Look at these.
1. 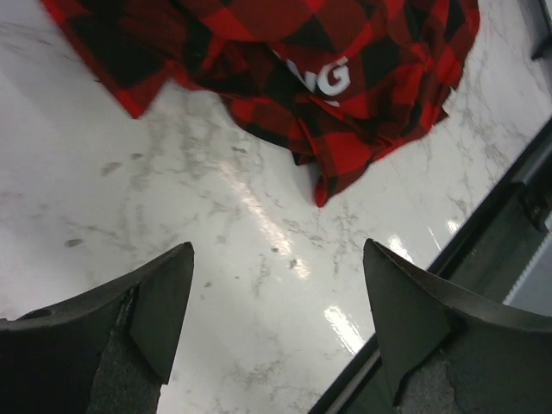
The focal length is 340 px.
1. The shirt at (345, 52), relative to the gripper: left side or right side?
Right.
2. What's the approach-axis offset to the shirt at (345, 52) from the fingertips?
Something like 0.155 m.
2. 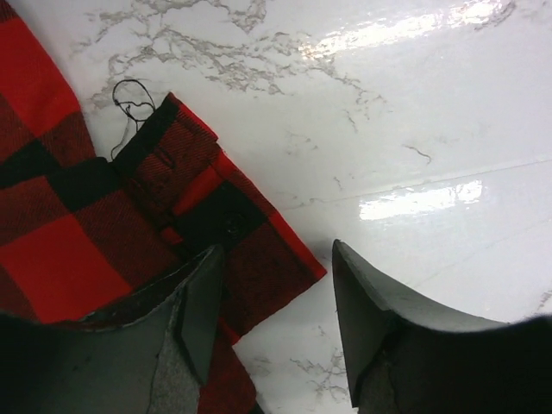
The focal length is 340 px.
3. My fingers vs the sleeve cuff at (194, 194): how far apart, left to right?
Estimate: 0.035 m to the left.
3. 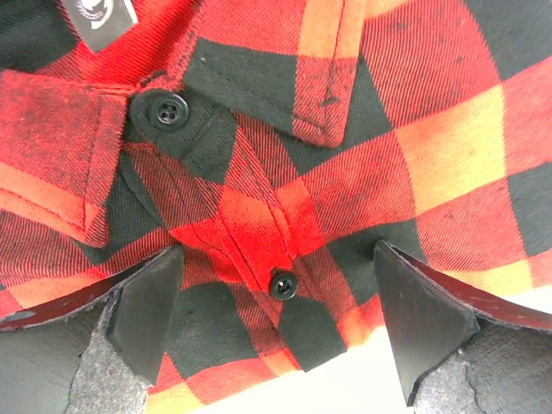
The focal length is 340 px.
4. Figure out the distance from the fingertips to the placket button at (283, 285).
0.016 m away.
